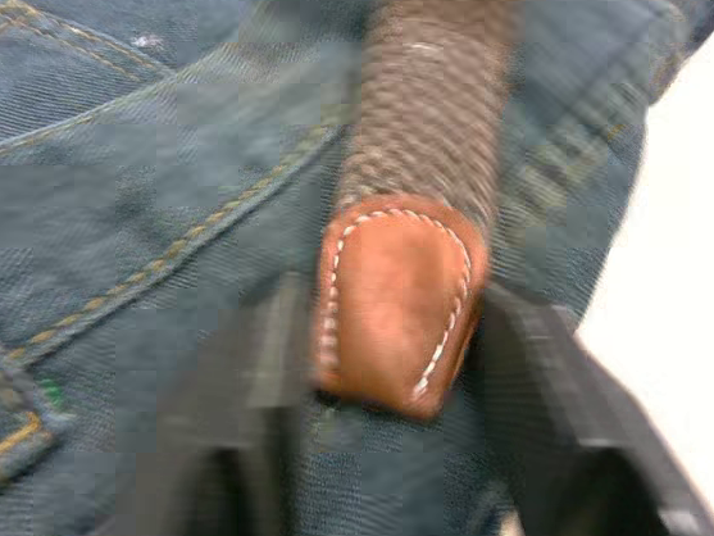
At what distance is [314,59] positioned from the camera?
0.137 metres

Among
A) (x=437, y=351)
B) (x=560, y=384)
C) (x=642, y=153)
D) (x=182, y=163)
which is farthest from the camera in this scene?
(x=642, y=153)

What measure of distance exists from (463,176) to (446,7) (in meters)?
0.047

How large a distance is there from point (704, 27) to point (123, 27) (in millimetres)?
221

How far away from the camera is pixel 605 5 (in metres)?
0.162

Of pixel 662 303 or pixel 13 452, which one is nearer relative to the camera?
pixel 13 452

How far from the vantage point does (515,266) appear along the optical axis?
0.115m

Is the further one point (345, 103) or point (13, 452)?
point (345, 103)

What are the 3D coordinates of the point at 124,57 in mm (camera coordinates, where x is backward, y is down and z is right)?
(-128, -55, -60)

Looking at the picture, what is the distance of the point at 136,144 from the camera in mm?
112

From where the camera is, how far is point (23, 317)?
8.5cm

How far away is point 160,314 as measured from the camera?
0.093 metres

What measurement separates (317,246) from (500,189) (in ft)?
0.157

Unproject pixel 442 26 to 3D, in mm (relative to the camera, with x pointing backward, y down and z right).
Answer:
(-117, -57, 20)

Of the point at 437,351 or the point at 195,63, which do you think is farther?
the point at 195,63

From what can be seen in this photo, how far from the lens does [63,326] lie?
0.283 ft

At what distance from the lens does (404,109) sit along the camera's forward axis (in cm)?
10.7

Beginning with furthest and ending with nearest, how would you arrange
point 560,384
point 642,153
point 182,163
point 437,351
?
point 642,153
point 182,163
point 437,351
point 560,384

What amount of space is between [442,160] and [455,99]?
17 mm

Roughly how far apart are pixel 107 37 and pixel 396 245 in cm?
10.0

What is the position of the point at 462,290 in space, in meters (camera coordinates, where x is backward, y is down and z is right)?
(-0.091, 0.004, 0.019)

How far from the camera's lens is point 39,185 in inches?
3.98

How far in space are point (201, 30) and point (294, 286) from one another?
92 millimetres
